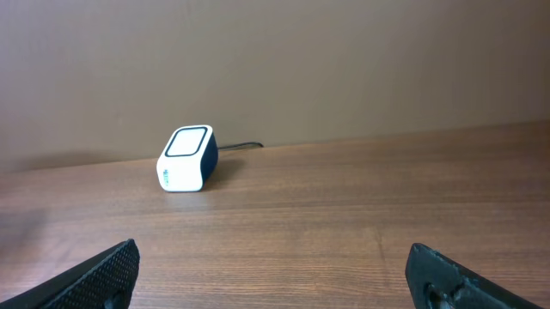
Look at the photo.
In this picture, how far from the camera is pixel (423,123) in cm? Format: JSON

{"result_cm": 58.3}

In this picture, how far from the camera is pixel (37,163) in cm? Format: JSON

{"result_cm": 75.2}

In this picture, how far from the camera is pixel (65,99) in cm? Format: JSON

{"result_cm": 65.2}

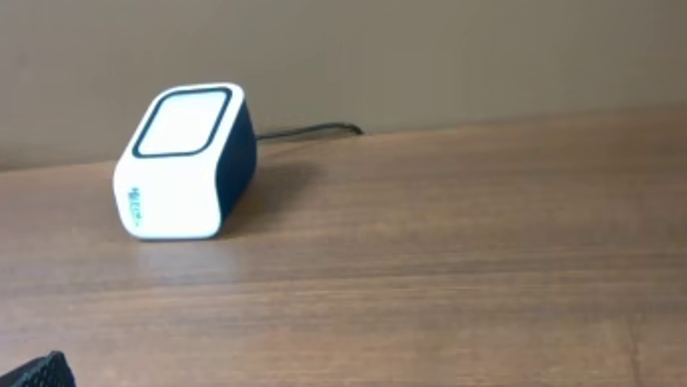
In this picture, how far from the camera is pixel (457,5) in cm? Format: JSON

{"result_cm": 56.5}

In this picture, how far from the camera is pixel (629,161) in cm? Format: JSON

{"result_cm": 50.8}

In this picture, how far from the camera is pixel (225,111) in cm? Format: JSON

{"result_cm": 54.3}

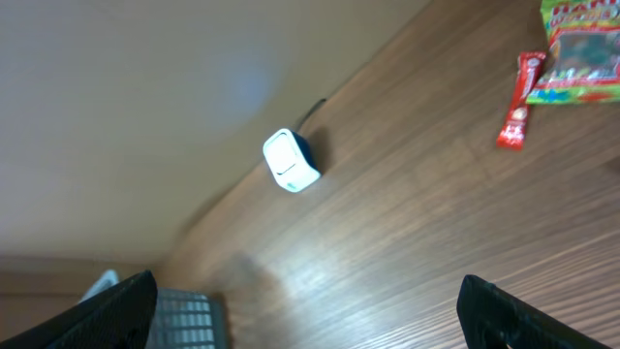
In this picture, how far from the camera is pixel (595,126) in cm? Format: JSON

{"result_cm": 41.4}

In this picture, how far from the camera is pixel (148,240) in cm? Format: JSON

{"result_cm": 103.9}

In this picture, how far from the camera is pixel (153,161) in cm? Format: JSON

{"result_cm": 76.1}

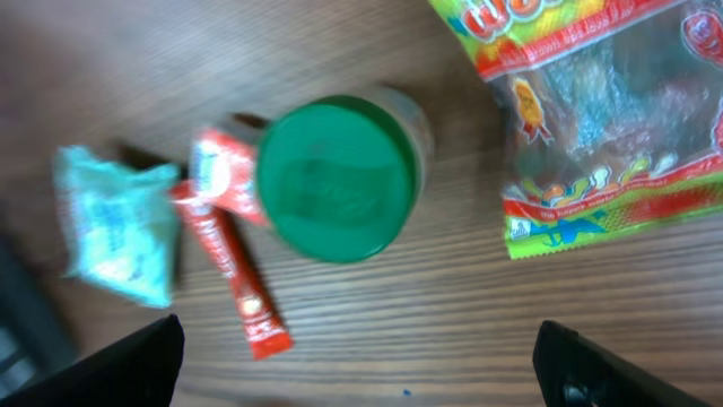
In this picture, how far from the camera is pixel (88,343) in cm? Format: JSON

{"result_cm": 39.3}

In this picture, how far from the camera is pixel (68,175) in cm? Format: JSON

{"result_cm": 25.1}

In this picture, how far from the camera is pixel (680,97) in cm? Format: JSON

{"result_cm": 14.4}

